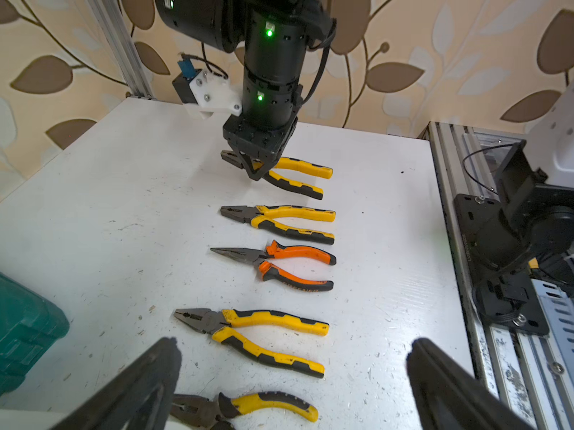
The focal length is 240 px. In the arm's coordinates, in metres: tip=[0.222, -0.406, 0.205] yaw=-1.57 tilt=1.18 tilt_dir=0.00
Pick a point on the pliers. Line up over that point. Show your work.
Pliers: pixel (213, 323)
Spot straight below the gripper: (295, 398)
Gap right in the image ≈ -0.091 m
Gap up in the image ≈ 0.064 m
Image right, in the arm's axes = (cos(yaw), sin(yaw)) = (cos(-1.57), sin(-1.57)) = (0.001, -1.000)
Image up, in the arm's axes = (-sin(yaw), cos(yaw)) = (1.000, 0.001)
Move = gap right * image right + gap up * image up = -0.091 * (0.001, -1.000) + 0.064 * (1.000, 0.001) = (0.064, 0.091) m
New position = tip + move = (0.222, -0.406) + (0.064, 0.091) = (0.286, -0.315) m
Length of the move = sqrt(0.064^2 + 0.091^2) = 0.111 m
Already lined up (within 0.02 m)? 0.111 >= 0.02, so no
